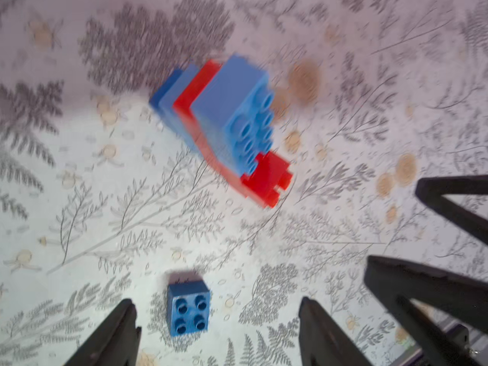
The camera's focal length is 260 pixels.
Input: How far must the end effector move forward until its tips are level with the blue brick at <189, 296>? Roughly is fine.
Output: approximately 8 cm
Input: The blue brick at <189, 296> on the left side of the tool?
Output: yes
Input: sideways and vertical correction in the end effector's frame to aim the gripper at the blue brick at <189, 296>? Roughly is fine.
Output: 3 cm left, 9 cm down
